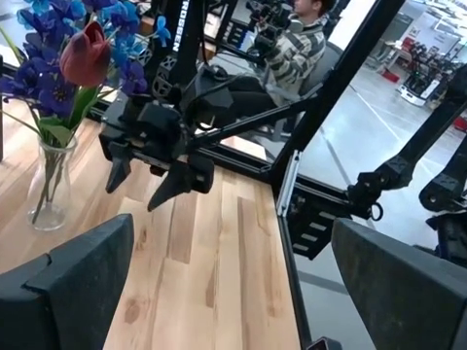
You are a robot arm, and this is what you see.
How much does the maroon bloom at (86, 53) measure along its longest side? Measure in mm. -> 55
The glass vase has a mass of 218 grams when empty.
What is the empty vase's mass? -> The empty vase has a mass of 218 grams.
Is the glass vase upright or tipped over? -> The glass vase is standing upright.
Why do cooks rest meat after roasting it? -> Resting helps the meat keep its juices when it is cut.
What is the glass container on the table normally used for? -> It is normally used to hold cut flowers in water.
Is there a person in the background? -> Yes, someone is sitting there.
